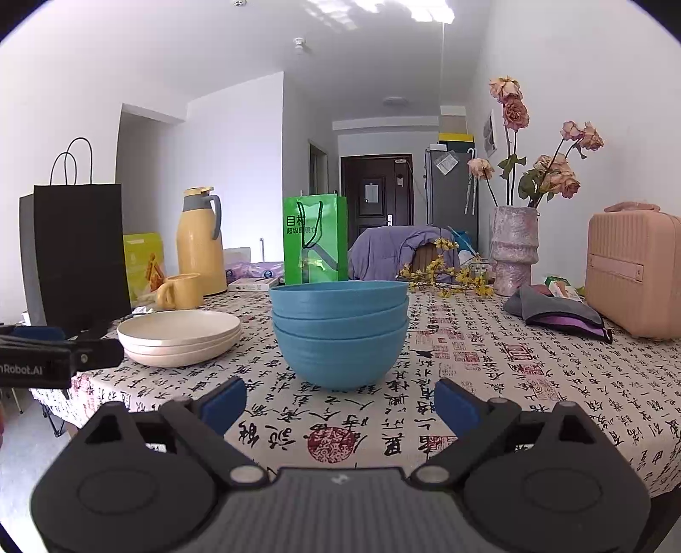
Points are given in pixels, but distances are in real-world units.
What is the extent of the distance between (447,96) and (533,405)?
13.146 feet

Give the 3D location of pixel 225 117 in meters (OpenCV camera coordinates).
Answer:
(-1.319, -2.176, 2.968)

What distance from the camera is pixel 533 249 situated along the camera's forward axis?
0.712 metres

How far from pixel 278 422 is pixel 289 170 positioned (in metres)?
3.347

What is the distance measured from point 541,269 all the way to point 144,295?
1667 millimetres

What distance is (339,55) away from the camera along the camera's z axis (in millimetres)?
2423

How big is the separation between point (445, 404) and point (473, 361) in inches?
11.82

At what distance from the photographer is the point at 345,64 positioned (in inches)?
102.35

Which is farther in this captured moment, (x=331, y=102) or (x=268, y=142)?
(x=331, y=102)

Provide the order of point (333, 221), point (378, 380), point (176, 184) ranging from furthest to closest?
point (176, 184)
point (333, 221)
point (378, 380)

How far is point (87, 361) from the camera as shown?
0.140 meters

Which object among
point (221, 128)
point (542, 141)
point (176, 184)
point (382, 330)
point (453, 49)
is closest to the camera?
point (382, 330)

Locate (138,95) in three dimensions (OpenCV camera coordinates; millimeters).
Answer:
(-2170, -2268, 2287)

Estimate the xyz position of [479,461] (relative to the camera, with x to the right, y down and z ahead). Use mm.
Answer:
(32, 35, 61)

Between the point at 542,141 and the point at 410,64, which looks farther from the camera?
the point at 410,64

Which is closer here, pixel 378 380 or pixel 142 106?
pixel 378 380

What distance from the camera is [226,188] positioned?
316.5 cm

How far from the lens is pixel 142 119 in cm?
321.9

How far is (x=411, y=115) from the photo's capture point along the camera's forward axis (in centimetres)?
401.4

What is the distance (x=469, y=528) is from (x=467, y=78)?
12.203 ft

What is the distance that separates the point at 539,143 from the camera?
1212mm

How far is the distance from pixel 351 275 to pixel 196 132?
304.4 centimetres

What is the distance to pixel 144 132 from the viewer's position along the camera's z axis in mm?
3253
